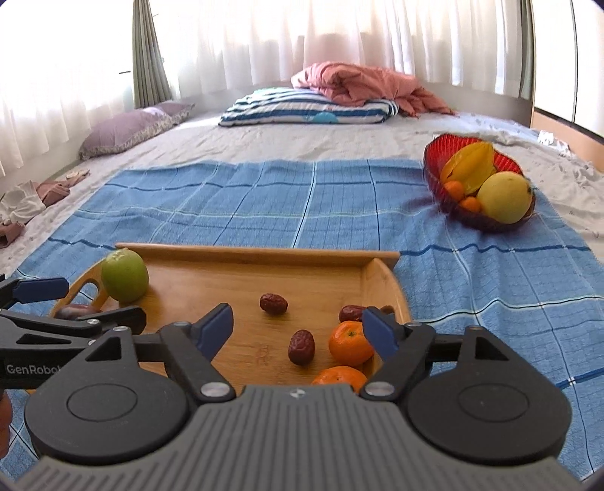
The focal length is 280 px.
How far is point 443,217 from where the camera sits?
382 millimetres

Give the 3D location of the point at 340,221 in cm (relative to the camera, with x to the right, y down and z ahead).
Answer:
(5.9, -2.7, 40.0)

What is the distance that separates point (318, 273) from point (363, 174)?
0.950 feet

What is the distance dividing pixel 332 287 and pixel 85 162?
1.38 m

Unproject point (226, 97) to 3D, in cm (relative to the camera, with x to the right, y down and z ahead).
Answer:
(-43.7, -86.0, 149.7)

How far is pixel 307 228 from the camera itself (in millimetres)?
392

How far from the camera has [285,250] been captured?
313 millimetres

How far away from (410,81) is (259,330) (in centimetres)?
133.9

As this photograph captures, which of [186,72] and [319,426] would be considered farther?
[186,72]

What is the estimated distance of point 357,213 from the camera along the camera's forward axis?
16.16 inches

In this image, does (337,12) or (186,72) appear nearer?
(337,12)

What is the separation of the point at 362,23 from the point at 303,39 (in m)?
0.34

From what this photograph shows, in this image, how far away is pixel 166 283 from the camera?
302 millimetres

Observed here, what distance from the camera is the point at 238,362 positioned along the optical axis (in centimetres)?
21.8

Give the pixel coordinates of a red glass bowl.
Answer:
(438,151)

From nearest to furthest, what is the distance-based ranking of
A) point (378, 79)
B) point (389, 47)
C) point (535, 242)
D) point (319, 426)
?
point (319, 426) → point (535, 242) → point (378, 79) → point (389, 47)

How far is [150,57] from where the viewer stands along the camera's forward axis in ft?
4.05

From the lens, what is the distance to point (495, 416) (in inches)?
1.54
